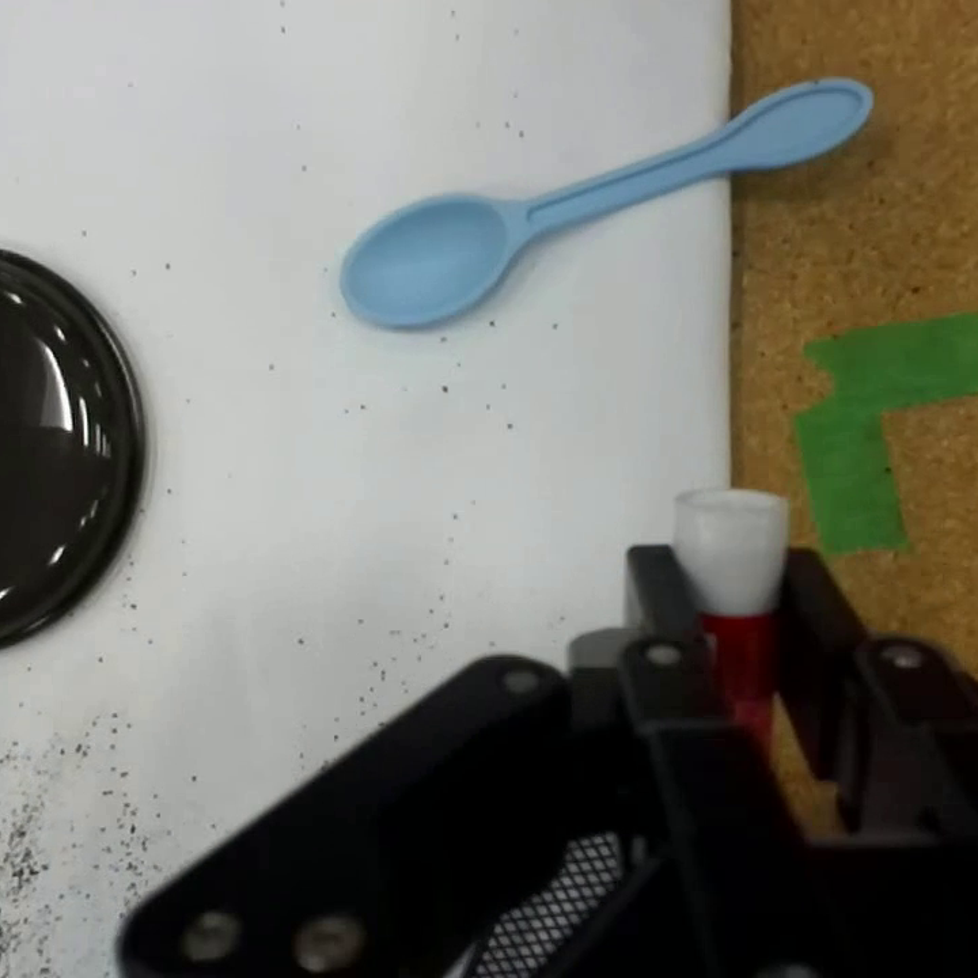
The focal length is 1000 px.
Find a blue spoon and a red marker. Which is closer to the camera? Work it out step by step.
Blue spoon: at (433, 253), depth ≈ 27.6 cm
Red marker: at (730, 520), depth ≈ 15.7 cm
Depths: 15.7 < 27.6
Closer to the camera: red marker
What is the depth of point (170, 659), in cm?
28.8
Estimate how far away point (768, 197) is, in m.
0.272
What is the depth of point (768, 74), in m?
0.271
